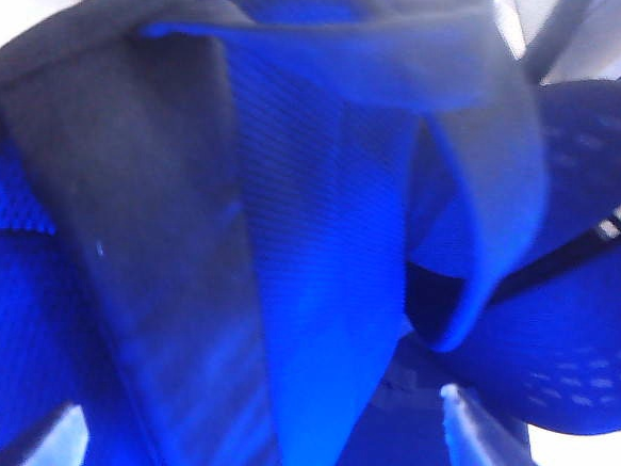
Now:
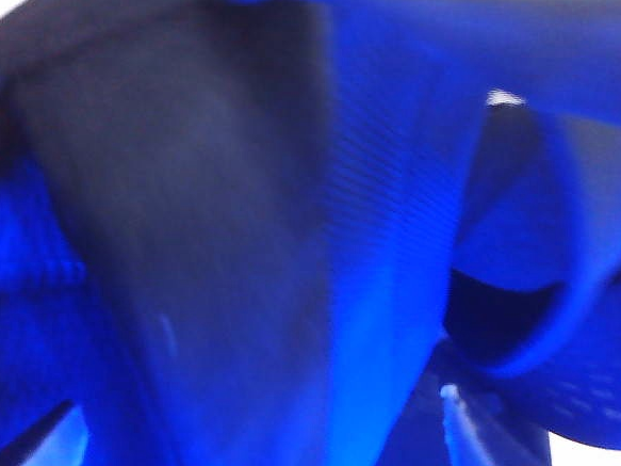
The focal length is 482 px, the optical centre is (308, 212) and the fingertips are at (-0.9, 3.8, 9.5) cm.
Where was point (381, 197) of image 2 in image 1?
[314, 189]
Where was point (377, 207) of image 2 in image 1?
[311, 197]
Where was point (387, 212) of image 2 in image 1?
[323, 203]
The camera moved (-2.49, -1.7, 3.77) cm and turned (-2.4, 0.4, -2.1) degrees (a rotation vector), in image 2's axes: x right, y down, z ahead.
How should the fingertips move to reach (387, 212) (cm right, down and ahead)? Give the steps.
Match in image 1: (323, 203)
Lens distortion: small
Corrected for the turn = (323, 203) rotated by (2.4, -0.4, 2.1) degrees = (320, 183)
Disparity in x = 320 - 387 = -67 px
Pixels from centre = 320 - 308 = 12 px
Depth = (focal length × move right - pixels from centre × move ahead) / disparity = (482 × (-2.49) - 12 × 3.77) / (-67) = (-1200.18 - 45.24) / (-67) = -1245.42 / (-67) = 18.6 cm
Right of the camera = (x - centre x) × depth / focal length = (387 - 308) × 18.6 / 482 = 3.0 cm
Down from the camera = (y - centre y) × depth / focal length = (212 - 212) × 18.6 / 482 = 0.0 cm
Offset = (right, down, depth) - fingertips = (3.0, 0.0, 18.6) - (-0.9, 3.8, 9.5) = (3.9, -3.8, 9.1) cm
Between the fingers? no
